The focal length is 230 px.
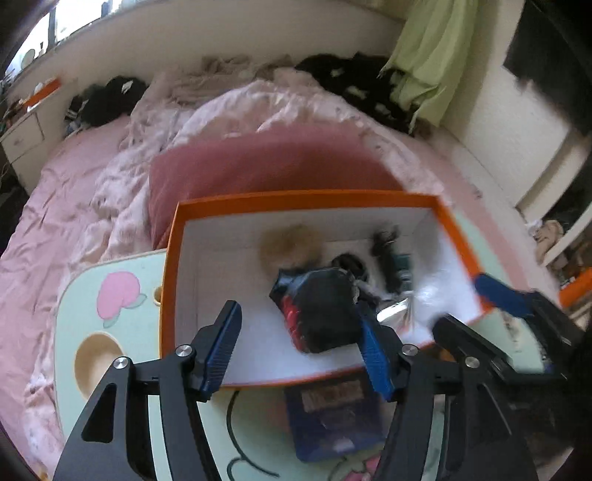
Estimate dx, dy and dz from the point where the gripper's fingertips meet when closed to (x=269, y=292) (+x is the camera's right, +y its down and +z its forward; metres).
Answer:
(-0.019, -0.001, 0.042)

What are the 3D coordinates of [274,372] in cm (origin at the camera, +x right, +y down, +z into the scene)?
(-1.4, 8.7, 14.1)

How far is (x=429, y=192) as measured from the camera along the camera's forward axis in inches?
21.48

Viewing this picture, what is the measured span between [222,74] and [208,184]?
34.57 inches

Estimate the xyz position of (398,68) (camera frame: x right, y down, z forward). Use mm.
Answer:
(458, -793, 689)

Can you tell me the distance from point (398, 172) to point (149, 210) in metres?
0.595

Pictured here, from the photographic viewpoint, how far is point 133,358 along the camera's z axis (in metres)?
0.139

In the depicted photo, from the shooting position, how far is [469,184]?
708 mm

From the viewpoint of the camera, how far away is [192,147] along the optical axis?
10.44 inches

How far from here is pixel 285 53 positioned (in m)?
0.834

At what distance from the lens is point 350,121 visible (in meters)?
0.542

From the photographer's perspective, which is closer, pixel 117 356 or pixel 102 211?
pixel 117 356

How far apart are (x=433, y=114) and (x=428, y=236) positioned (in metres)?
0.864

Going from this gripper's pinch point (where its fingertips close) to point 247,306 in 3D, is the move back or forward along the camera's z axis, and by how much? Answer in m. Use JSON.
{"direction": "forward", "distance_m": 0.036}

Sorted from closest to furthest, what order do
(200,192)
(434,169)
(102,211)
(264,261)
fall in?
(264,261) → (200,192) → (102,211) → (434,169)

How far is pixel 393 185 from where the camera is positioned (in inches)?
10.23

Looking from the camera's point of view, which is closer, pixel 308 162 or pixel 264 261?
pixel 264 261

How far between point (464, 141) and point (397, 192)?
91.6cm

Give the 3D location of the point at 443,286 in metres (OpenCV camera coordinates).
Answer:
(0.140, 0.037, 0.178)

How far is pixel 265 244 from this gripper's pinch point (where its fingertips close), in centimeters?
7.7

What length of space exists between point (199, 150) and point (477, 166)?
3.262ft

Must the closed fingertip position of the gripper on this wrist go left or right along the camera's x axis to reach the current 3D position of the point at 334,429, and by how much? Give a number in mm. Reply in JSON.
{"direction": "right", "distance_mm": 26}

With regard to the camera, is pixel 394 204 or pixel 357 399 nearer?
pixel 357 399

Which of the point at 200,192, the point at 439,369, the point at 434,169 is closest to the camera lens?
the point at 439,369

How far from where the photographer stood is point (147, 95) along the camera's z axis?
63.0 centimetres

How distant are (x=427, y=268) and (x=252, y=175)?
0.199 meters

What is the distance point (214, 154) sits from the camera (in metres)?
0.237
